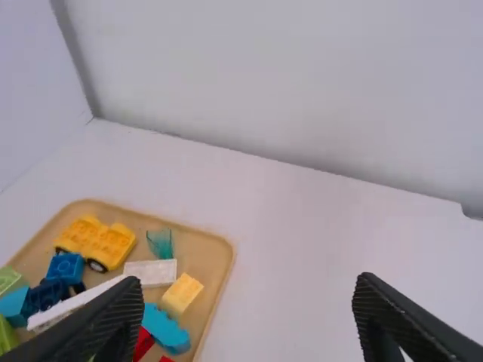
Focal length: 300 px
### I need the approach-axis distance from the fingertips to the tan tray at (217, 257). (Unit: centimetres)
24.4 centimetres

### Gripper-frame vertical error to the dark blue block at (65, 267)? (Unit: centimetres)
Down: 17.2 centimetres

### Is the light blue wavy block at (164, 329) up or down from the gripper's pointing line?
Down

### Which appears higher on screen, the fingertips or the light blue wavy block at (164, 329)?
The fingertips

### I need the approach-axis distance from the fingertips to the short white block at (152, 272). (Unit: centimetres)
20.8 centimetres

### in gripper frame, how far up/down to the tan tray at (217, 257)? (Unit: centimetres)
Down: 19.2 centimetres

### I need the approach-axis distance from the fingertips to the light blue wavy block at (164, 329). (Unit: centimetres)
13.3 centimetres

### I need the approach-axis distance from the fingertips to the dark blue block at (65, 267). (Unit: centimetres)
20.1 centimetres

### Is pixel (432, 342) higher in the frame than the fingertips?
No

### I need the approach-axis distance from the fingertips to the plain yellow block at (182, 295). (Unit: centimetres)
17.7 centimetres

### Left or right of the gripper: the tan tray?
Left

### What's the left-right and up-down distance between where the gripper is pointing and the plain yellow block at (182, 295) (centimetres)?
Left: 7.6 centimetres; down: 19.1 centimetres

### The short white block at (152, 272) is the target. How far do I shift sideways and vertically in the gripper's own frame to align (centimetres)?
Left: 11.9 centimetres; down: 18.6 centimetres

